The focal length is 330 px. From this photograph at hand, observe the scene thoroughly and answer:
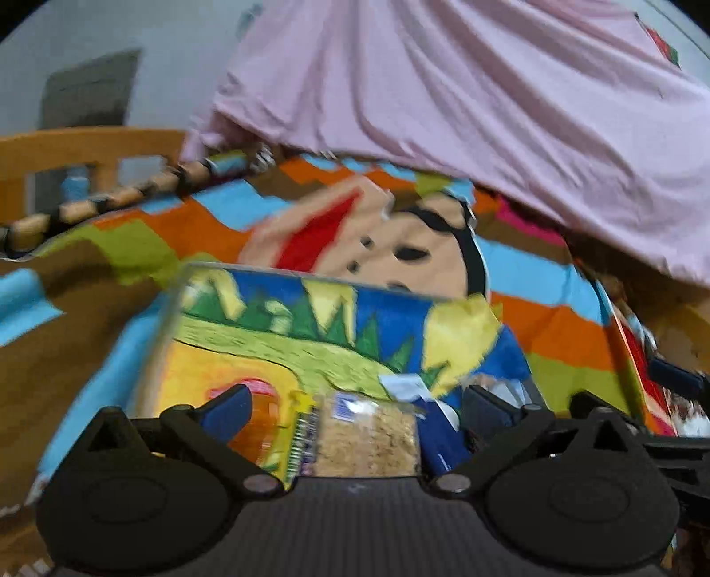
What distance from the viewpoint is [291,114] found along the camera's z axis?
62.0cm

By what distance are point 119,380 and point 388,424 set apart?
19.5 centimetres

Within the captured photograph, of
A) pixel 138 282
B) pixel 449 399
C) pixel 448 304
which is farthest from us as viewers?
pixel 448 304

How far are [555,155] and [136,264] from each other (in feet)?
2.14

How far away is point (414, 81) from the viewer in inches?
22.46

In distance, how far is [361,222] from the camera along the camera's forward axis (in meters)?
0.41

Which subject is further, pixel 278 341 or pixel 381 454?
pixel 278 341

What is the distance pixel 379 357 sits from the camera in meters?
0.32

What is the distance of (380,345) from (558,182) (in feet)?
1.49

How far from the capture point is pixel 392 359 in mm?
322

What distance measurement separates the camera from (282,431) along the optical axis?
0.22 m

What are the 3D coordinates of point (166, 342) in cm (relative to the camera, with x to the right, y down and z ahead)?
(-15.7, 2.9, 23.7)

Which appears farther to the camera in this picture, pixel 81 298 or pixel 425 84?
pixel 425 84

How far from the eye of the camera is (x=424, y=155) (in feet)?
1.76

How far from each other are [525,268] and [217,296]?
0.41m

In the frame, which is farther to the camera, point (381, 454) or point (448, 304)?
point (448, 304)

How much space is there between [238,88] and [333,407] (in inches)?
26.07

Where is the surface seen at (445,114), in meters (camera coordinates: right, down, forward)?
(0.174, -0.382, 0.554)

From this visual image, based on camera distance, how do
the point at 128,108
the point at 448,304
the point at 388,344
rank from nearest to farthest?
the point at 388,344, the point at 448,304, the point at 128,108

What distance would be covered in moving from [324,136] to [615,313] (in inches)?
25.65

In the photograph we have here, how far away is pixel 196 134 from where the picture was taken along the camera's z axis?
0.56 m

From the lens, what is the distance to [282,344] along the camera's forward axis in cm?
29.2

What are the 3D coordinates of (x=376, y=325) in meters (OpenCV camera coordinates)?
(0.021, 0.019, 0.344)
